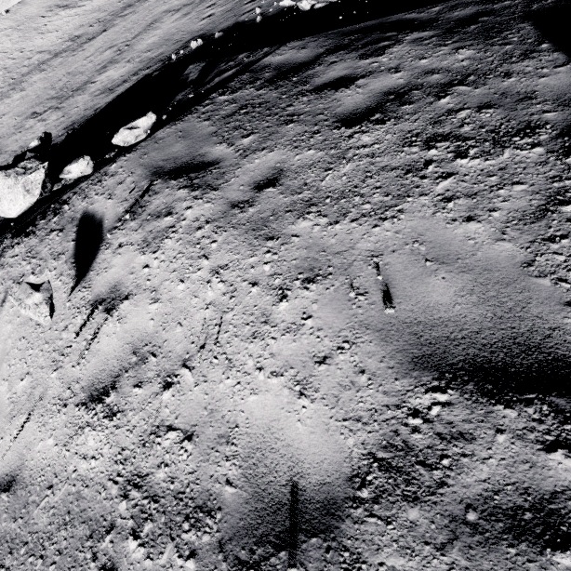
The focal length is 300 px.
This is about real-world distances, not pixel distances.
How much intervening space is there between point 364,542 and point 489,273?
1.88 meters

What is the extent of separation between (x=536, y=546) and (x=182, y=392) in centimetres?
243

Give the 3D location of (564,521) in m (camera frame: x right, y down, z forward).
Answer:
(1.33, 1.12, 1.37)

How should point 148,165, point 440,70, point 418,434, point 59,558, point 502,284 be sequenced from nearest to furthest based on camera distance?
point 418,434 → point 502,284 → point 59,558 → point 440,70 → point 148,165

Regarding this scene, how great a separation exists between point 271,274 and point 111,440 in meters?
2.10

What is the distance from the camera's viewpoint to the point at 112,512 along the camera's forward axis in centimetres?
240

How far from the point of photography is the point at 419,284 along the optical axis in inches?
86.4

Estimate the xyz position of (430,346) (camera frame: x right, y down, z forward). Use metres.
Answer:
(0.96, 0.40, 1.95)

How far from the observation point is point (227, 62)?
280 inches

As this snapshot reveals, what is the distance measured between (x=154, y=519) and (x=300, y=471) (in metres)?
1.23

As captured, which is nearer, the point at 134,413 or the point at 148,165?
the point at 134,413

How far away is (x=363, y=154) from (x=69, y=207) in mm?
4665

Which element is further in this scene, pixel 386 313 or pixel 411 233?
pixel 411 233

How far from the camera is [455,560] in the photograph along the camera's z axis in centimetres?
146

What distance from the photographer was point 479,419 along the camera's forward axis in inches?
65.5

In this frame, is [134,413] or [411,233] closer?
[411,233]

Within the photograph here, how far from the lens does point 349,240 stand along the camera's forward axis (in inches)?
103

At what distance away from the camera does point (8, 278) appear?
4.85m

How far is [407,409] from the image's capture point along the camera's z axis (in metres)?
1.82

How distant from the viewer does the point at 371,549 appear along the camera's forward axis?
63.5 inches

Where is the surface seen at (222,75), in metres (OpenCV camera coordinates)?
(-1.36, -4.55, 6.56)

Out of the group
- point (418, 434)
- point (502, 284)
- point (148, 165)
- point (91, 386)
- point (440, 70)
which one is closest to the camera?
point (418, 434)

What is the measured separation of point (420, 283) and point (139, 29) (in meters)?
44.3
